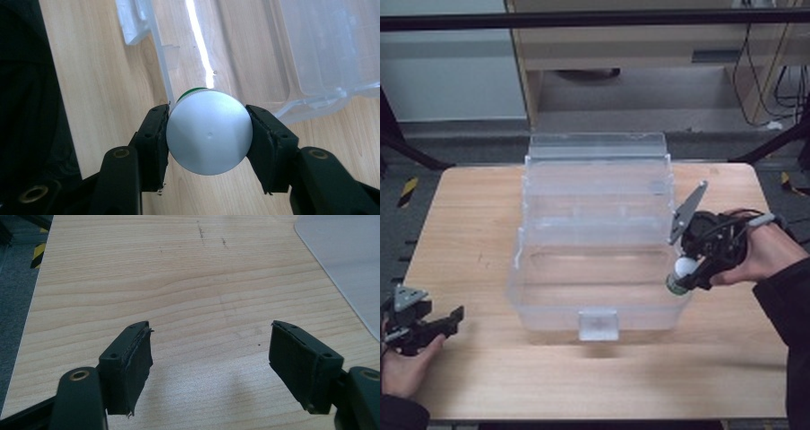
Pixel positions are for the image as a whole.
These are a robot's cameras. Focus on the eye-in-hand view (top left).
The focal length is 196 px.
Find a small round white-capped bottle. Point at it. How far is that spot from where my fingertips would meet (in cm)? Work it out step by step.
Where the fingertips would meet: at (205, 118), depth: about 11.2 cm
Small round white-capped bottle: at (208, 132), depth: about 8.5 cm
Ahead = object depth - fingertip depth = 8.5 - 11.2 = -2.7 cm
Right of the fingertips: about -0.1 cm
Down from the fingertips: about 0.4 cm
Distance = sqrt(ahead^2 + right^2 + down^2) = sqrt((-2.7)^2 + (-0.1)^2 + 0.4^2) = 2.7 cm
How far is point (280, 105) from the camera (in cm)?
29.6
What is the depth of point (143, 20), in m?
0.193
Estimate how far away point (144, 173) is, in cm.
7.6
